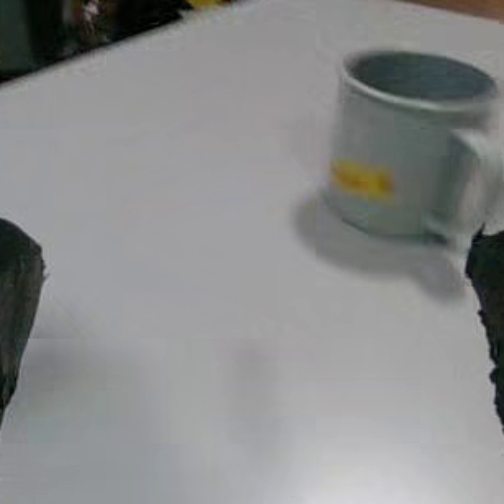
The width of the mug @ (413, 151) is seven centimetres.
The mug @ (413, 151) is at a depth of thirty centimetres.
